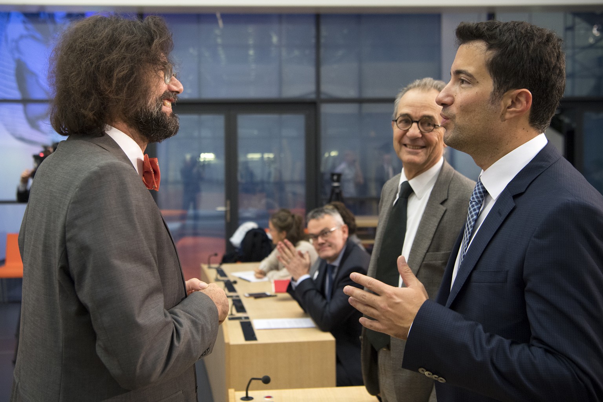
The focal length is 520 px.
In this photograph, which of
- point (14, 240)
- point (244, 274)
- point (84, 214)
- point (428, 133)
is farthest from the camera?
point (14, 240)

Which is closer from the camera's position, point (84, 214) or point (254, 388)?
point (84, 214)

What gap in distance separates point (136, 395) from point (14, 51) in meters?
7.25

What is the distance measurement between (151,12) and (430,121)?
19.1 feet

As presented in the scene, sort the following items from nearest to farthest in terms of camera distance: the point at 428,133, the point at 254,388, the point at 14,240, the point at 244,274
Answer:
1. the point at 428,133
2. the point at 254,388
3. the point at 244,274
4. the point at 14,240

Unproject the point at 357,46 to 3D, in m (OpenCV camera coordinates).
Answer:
(0.78, -2.13, 7.16)

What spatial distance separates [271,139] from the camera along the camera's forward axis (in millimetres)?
7316

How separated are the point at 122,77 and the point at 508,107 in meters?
0.89

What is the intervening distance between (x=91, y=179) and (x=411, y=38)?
6.81 m

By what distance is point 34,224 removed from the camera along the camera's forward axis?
44.3 inches

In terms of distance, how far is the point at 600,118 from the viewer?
24.0 ft

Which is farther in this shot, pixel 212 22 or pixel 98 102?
pixel 212 22

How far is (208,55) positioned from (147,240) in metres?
6.47

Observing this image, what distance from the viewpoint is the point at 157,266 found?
44.3 inches

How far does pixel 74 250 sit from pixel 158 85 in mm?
483

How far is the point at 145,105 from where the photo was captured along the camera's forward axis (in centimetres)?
124

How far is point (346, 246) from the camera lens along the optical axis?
3.30 m

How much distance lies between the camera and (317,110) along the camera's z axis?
7.18 meters

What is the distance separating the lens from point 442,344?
1071mm

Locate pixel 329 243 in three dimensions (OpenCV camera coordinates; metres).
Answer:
(0.18, 0.27, 3.32)

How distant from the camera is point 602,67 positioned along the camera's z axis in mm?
7219

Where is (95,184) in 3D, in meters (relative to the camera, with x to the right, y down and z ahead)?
(-0.40, -0.03, 1.02)

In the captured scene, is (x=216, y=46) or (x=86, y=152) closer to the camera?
(x=86, y=152)
